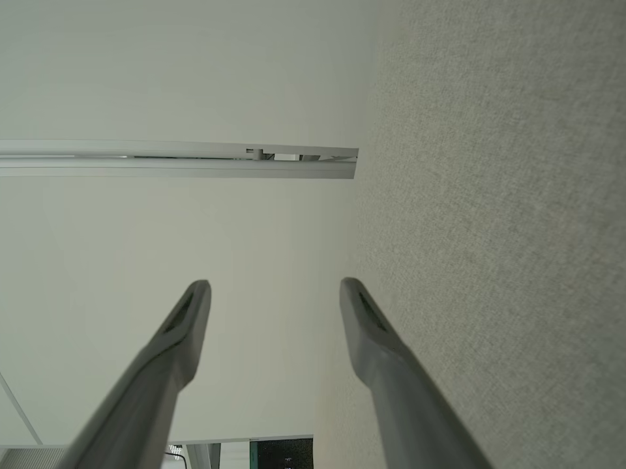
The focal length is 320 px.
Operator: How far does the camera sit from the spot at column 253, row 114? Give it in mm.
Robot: Roughly 608 millimetres.
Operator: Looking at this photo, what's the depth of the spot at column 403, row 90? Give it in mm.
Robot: Its depth is about 268 millimetres.
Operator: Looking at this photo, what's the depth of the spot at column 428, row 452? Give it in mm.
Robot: I'd say 59 millimetres.
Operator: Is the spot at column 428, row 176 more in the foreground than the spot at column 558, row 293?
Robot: no
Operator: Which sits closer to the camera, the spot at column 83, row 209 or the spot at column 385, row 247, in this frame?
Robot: The spot at column 385, row 247 is nearer the lens.
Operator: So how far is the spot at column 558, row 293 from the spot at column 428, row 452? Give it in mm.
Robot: Somewhere around 103 millimetres.
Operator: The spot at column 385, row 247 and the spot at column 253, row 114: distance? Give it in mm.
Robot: They're about 438 millimetres apart.
